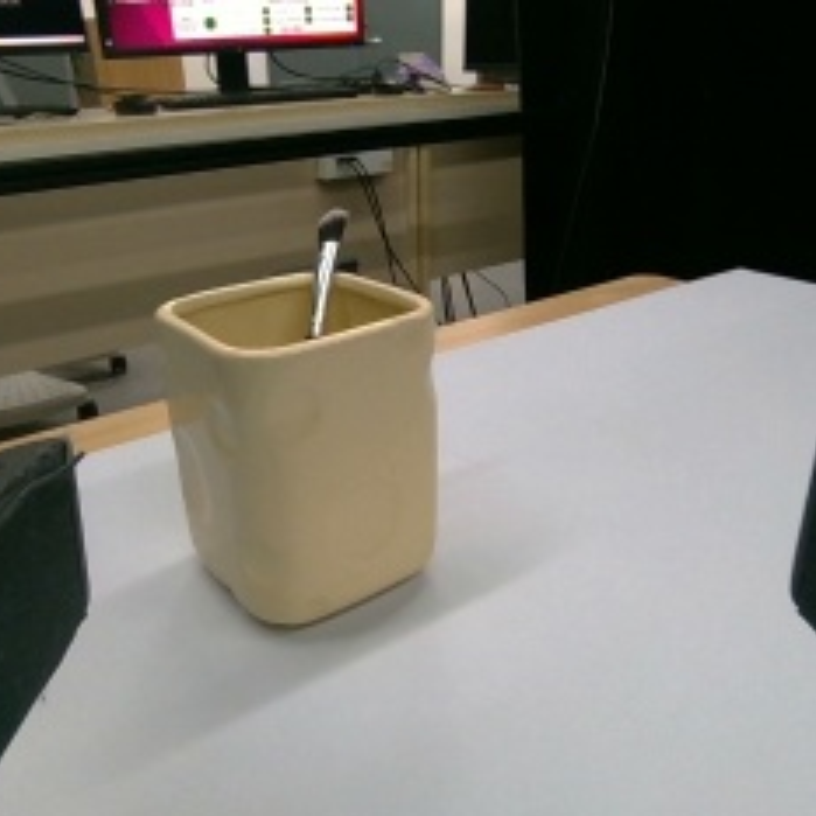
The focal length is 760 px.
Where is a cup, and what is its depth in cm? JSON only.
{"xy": [306, 443], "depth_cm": 24.5}
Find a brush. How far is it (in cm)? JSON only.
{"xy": [323, 267], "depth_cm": 30.4}
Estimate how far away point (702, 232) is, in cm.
153.5
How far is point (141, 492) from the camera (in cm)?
37.8
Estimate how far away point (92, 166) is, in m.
1.062
